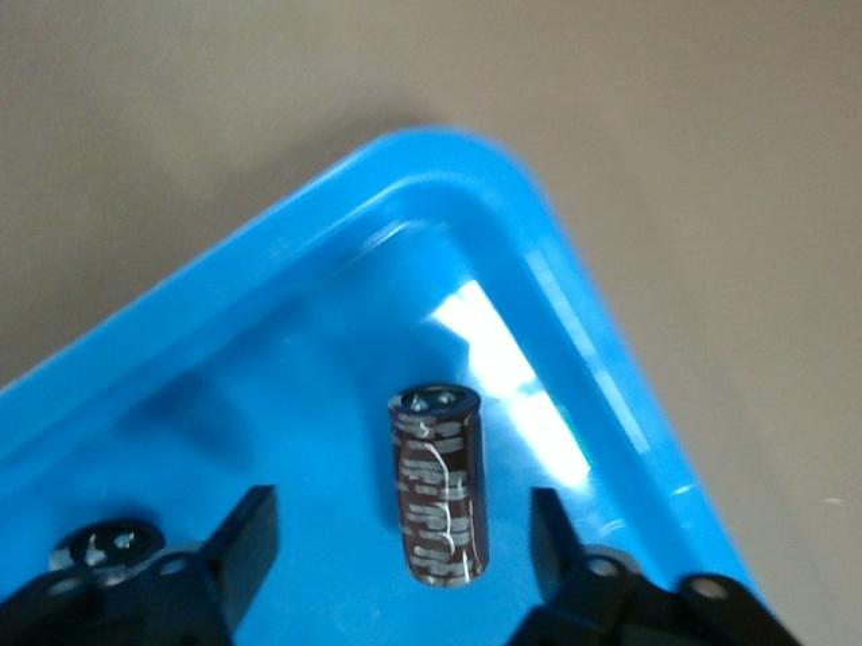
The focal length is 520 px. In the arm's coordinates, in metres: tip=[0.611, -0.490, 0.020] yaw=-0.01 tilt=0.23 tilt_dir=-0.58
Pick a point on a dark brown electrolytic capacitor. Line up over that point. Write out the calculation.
Dark brown electrolytic capacitor: pixel (438, 485)
Going straight down, the gripper lands at: (402, 525)
Gap right in the image ~ 0.010 m
Gap up in the image ~ 0.018 m
Image right, in the arm's axes = (cos(yaw), sin(yaw)) = (cos(-0.01), sin(-0.01)) = (1.000, -0.010)
Image up, in the arm's axes = (-sin(yaw), cos(yaw)) = (0.010, 1.000)
Move = gap right * image right + gap up * image up = 0.010 * (1.000, -0.010) + 0.018 * (0.010, 1.000) = (0.010, 0.018) m
Goal = tip + move = (0.611, -0.490) + (0.010, 0.018) = (0.621, -0.472) m
Length of the move = sqrt(0.010**2 + 0.018**2) = 0.021 m
Lined up before moving (within 0.02 m)? 0.021 >= 0.02, so no
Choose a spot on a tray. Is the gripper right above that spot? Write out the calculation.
Tray: pixel (270, 338)
Going straight down, the gripper lands at: (402, 525)
Gap right in the image ~ -0.037 m
Gap up in the image ~ 0.060 m
Image right, in the arm's axes = (cos(yaw), sin(yaw)) = (cos(-0.01), sin(-0.01)) = (1.000, -0.010)
Image up, in the arm's axes = (-sin(yaw), cos(yaw)) = (0.010, 1.000)
Move = gap right * image right + gap up * image up = -0.037 * (1.000, -0.010) + 0.060 * (0.010, 1.000) = (-0.036, 0.060) m
Goal = tip + move = (0.611, -0.490) + (-0.036, 0.060) = (0.575, -0.430) m
Length of the move = sqrt((-0.036)**2 + 0.060**2) = 0.070 m
Lined up (within 0.02 m)? 0.070 >= 0.02, so no
